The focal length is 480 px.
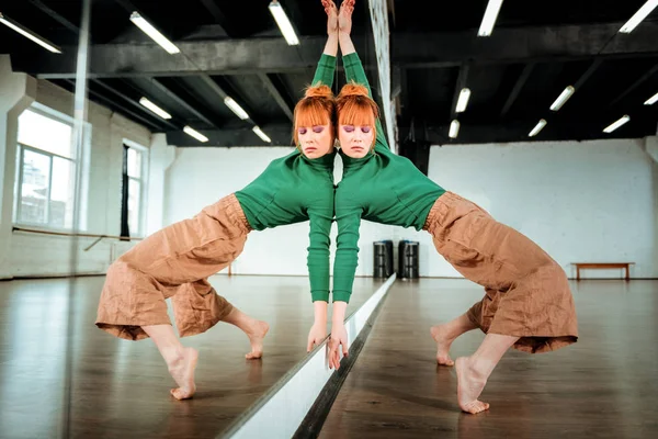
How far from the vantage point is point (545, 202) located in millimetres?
11688

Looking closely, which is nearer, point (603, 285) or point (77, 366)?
point (77, 366)

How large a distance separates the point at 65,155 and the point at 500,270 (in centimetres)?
105

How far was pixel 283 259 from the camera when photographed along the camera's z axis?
1.67m

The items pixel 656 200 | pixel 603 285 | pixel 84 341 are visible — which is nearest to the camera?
pixel 84 341

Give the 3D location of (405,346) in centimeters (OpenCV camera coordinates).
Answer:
(35, 58, 224)

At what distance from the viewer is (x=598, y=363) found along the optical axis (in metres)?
1.84

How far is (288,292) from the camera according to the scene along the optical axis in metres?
5.00

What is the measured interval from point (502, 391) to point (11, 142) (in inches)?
54.8

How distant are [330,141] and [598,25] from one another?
21.9 ft

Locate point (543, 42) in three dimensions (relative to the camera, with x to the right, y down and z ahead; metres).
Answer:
(2.90, -2.40, 6.55)

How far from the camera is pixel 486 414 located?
1.22 m

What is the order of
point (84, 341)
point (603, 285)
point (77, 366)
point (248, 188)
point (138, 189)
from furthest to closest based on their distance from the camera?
point (603, 285), point (84, 341), point (77, 366), point (248, 188), point (138, 189)

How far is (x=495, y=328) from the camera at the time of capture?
48.5 inches

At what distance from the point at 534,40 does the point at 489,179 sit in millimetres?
5673

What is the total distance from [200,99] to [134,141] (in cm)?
25

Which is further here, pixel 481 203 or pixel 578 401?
pixel 481 203

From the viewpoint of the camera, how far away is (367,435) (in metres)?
1.06

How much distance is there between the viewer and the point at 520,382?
1.57 metres

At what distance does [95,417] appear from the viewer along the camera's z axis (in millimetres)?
1065

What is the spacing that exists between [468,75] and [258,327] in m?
8.04

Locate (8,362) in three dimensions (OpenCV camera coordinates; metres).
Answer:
(-1.05, 0.47, 1.59)
